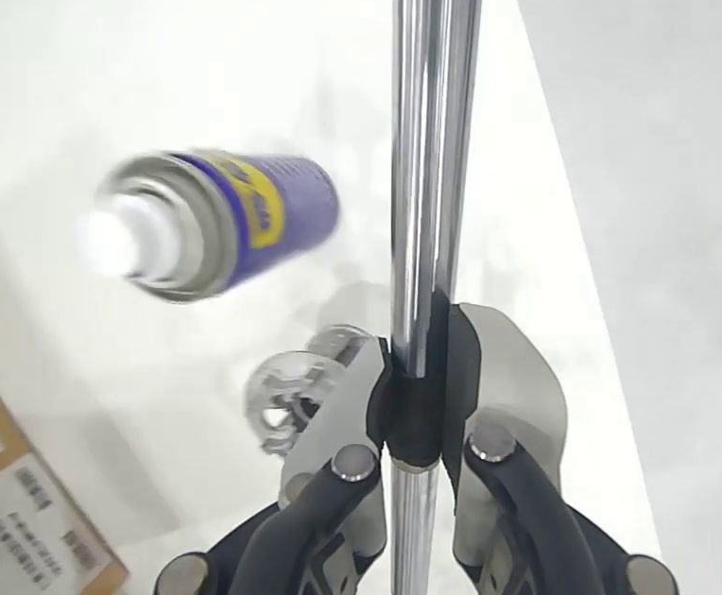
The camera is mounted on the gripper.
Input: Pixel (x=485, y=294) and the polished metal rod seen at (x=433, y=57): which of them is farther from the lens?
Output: pixel (x=485, y=294)
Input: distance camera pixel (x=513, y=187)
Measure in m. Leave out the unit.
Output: 0.199
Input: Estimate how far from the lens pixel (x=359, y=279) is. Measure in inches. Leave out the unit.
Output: 9.2
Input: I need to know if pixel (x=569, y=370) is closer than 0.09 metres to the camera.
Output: No.
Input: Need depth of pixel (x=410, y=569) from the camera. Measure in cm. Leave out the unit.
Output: 14.6
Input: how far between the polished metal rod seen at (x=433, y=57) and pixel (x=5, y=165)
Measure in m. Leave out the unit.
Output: 0.282
